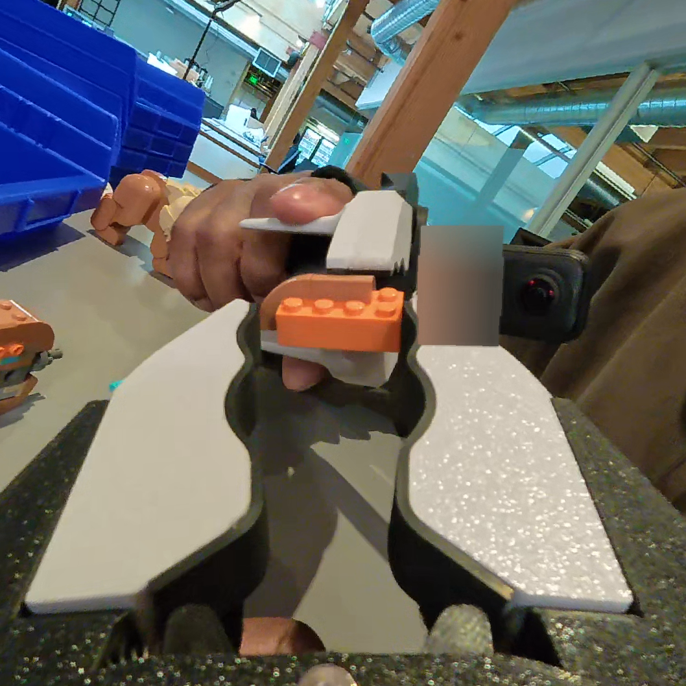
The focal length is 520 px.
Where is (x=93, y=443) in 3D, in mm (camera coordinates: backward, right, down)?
(-83, -40, 16)

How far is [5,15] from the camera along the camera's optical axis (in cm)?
58.3

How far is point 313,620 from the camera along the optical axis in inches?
8.46

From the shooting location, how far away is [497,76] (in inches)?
167.06

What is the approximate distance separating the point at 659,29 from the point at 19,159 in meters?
3.46

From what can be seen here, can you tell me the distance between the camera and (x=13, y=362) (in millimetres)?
204

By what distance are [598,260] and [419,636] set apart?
11.45 inches

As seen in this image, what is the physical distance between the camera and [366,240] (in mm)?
149

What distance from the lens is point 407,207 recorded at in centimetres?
18.8

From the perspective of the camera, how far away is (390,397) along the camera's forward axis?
0.49 m

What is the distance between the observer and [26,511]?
7.2 centimetres

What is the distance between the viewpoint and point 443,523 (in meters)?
0.07

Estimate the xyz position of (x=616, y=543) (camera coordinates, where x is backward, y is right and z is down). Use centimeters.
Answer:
(-6.9, 3.6, 2.6)

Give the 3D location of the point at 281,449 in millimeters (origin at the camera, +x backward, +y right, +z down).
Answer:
(-321, -39, 66)
